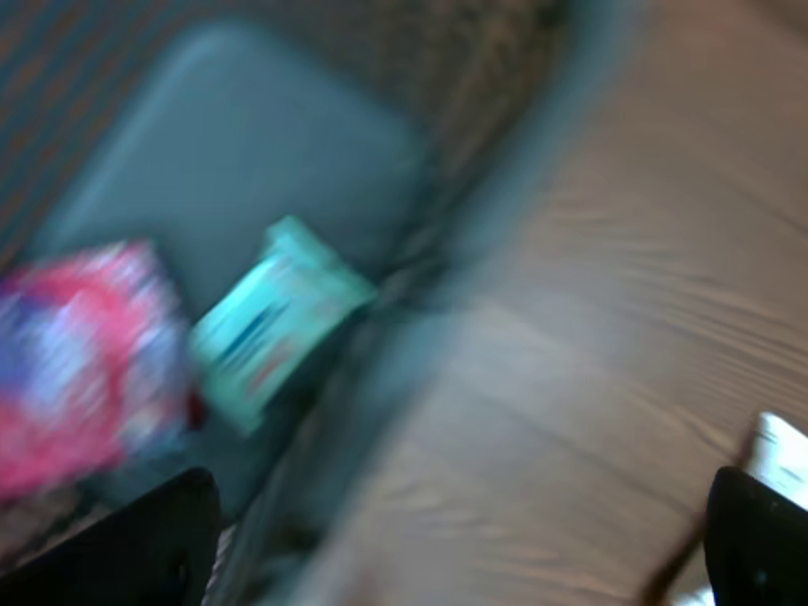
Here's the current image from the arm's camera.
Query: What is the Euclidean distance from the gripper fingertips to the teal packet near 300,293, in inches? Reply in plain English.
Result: From the end effector fingertips to the teal packet near 300,293 it is 12.7 inches.
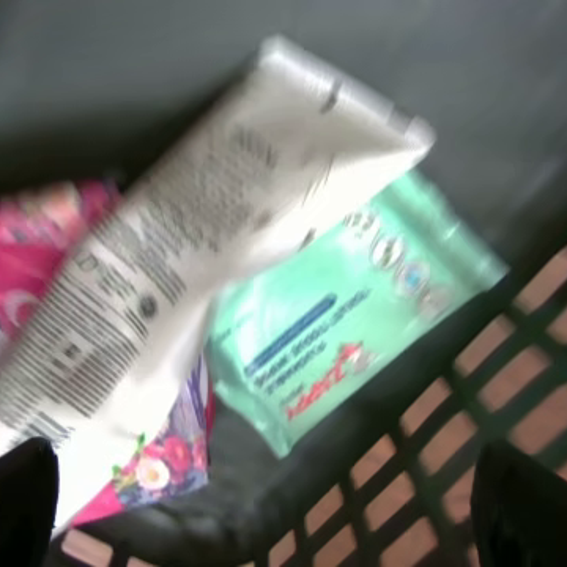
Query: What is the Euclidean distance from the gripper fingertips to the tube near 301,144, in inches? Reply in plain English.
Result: From the end effector fingertips to the tube near 301,144 it is 4.4 inches.
